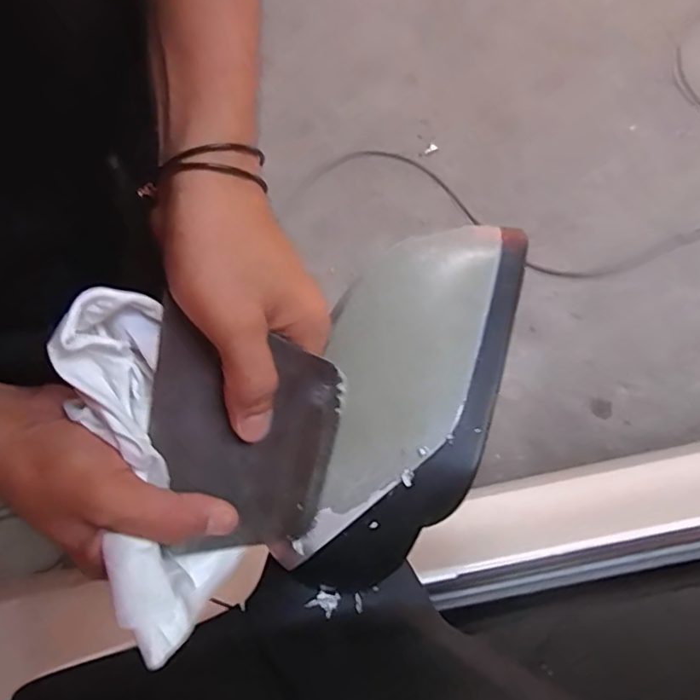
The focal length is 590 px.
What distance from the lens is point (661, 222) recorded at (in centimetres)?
179.2

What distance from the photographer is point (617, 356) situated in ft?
5.335

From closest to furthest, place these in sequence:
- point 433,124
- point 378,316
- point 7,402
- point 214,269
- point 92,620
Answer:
point 214,269 → point 7,402 → point 378,316 → point 92,620 → point 433,124

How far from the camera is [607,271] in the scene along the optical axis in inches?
69.94

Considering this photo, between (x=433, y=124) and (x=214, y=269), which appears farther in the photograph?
(x=433, y=124)

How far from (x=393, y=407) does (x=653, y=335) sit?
1537 mm

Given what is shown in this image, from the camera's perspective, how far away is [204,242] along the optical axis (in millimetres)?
246

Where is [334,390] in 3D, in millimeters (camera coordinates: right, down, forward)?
(-10, 21, 295)

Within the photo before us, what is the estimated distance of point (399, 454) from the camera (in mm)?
314

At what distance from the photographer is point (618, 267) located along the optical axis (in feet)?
5.840

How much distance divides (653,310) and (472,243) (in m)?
1.517

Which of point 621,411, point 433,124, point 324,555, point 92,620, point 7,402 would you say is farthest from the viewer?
point 433,124

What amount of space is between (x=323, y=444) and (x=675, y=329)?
5.260 ft

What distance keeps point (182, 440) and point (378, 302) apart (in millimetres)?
149

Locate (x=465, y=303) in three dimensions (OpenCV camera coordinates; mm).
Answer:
(63, -26, 349)

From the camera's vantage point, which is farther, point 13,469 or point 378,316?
point 378,316

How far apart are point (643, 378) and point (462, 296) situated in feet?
4.590

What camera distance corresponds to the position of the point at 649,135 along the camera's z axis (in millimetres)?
1900

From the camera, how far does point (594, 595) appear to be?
0.445m

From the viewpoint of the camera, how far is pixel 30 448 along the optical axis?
26.4cm

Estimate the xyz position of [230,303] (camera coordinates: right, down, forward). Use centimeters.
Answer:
(-5.3, -1.9, 24.9)

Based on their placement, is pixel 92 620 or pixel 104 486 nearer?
pixel 104 486

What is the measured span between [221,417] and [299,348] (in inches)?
2.16
